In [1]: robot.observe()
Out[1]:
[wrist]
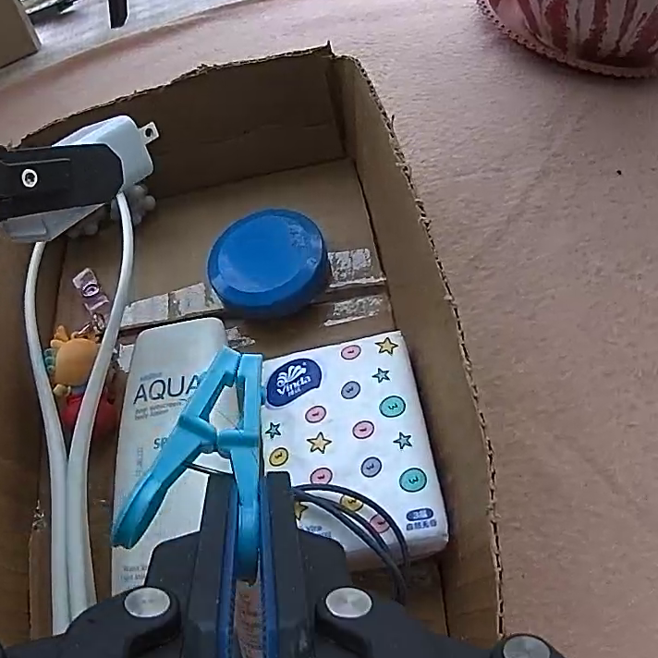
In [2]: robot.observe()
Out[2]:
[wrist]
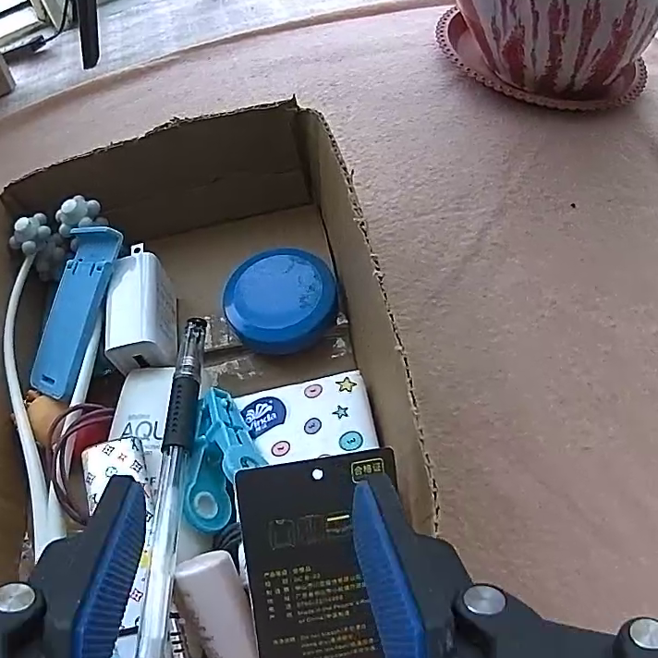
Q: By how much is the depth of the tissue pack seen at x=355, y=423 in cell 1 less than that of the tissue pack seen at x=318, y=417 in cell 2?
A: 1.0 inches
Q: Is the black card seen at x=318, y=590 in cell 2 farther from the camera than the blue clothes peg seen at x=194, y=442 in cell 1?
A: yes
